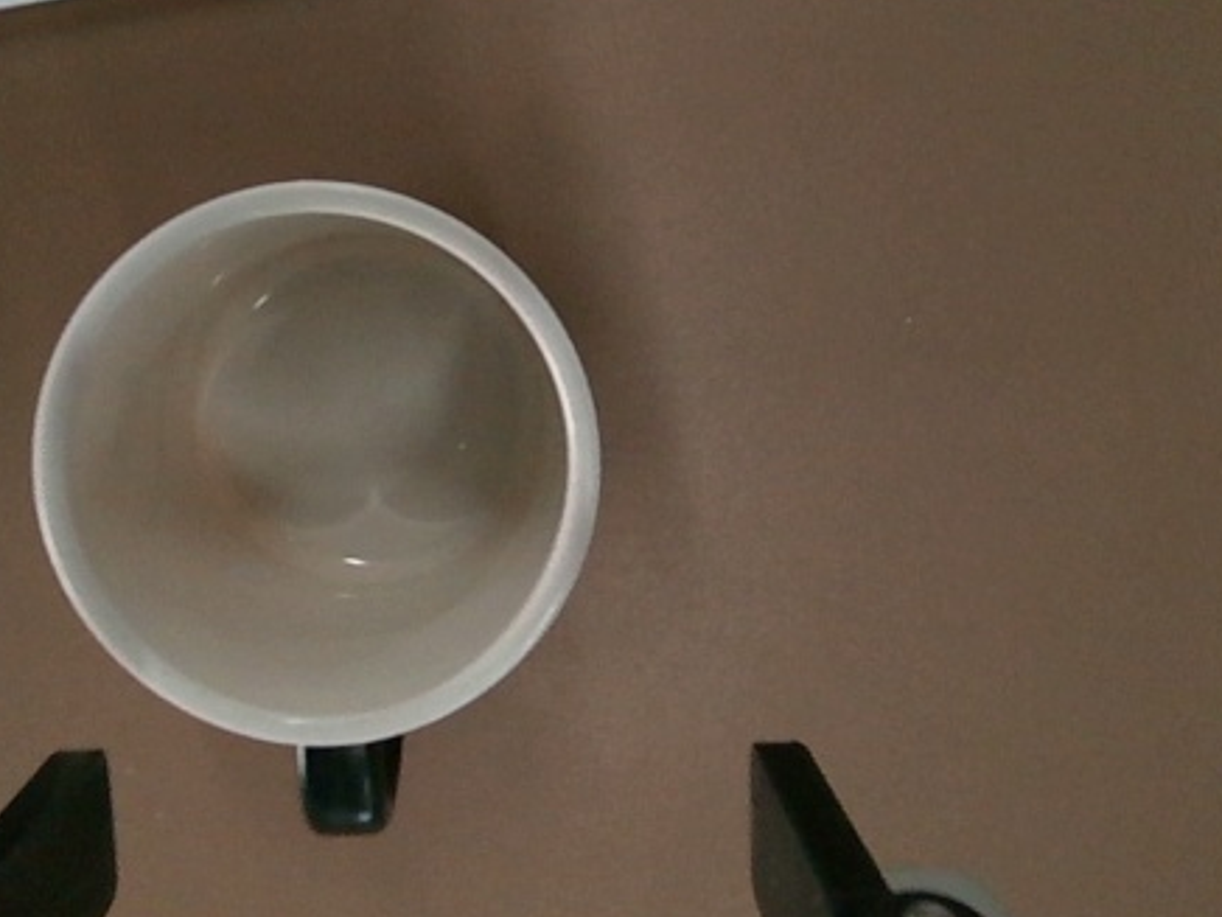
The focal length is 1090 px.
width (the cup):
9.7cm
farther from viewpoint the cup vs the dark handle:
the cup
